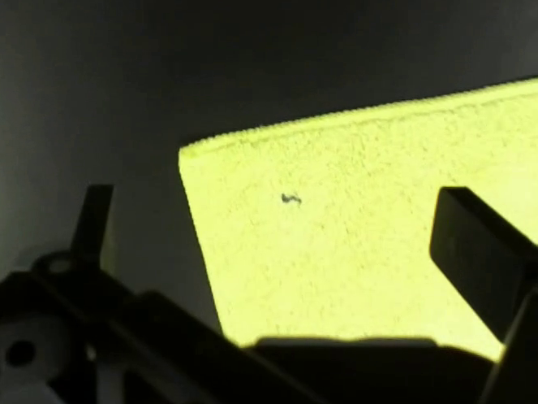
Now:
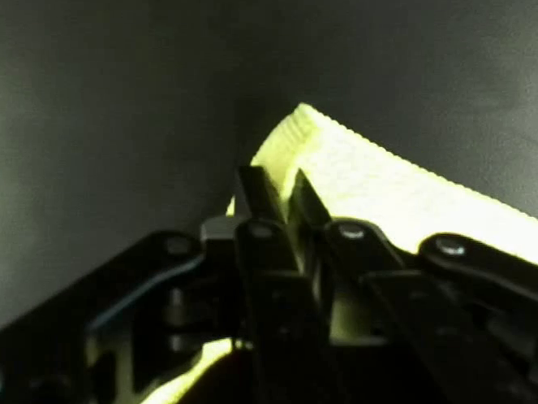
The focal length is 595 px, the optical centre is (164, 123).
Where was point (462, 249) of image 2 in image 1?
on the gripper
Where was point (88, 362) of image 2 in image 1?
on the gripper
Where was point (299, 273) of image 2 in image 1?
on the gripper
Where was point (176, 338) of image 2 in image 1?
on the gripper
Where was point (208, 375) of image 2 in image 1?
on the gripper
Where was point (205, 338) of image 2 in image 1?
on the gripper
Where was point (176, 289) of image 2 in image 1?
on the gripper
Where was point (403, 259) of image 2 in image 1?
on the gripper
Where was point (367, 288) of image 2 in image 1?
on the gripper
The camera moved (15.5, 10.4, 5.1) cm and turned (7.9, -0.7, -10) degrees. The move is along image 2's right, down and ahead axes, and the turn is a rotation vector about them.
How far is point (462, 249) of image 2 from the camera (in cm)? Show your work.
Match in image 1: it moves with the camera, so can't triangulate
Depth by eye ≈ 11.9 cm
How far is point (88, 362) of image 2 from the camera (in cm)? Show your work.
Match in image 1: it moves with the camera, so can't triangulate
Depth by eye ≈ 9.3 cm
